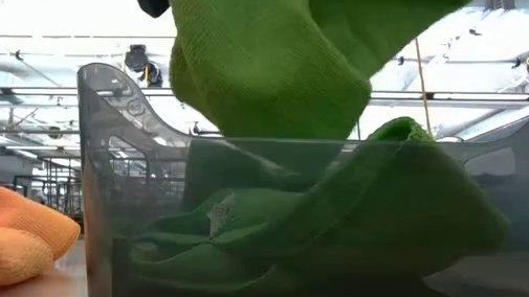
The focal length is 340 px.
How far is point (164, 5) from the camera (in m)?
0.27
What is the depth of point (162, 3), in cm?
26.8
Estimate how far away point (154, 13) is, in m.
0.26
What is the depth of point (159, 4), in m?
0.27
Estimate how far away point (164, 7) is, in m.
0.27
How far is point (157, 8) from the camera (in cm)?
26.4
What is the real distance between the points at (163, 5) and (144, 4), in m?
0.01
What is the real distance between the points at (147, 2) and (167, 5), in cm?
2.1
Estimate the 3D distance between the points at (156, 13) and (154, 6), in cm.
0.6
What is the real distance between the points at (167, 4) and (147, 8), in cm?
1.7
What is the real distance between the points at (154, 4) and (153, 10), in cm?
0.5
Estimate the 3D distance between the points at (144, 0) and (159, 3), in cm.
1.7
